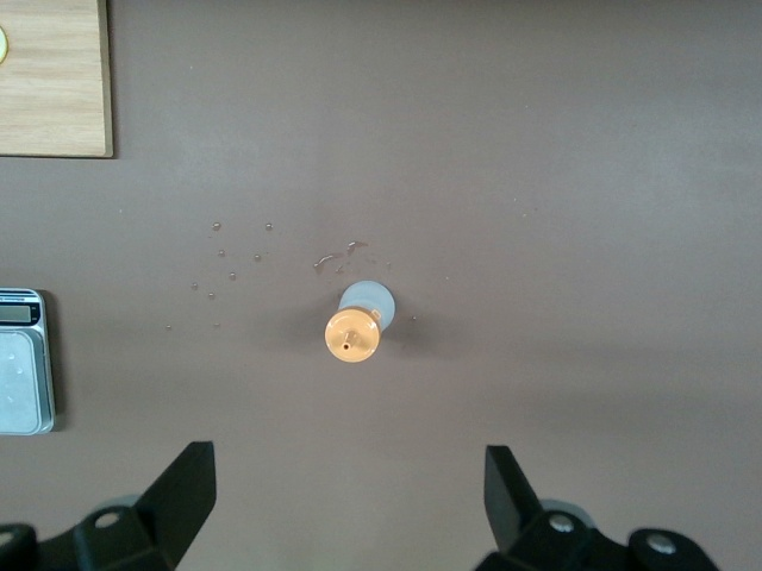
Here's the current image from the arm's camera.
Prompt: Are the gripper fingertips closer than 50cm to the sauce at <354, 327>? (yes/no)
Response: Yes.

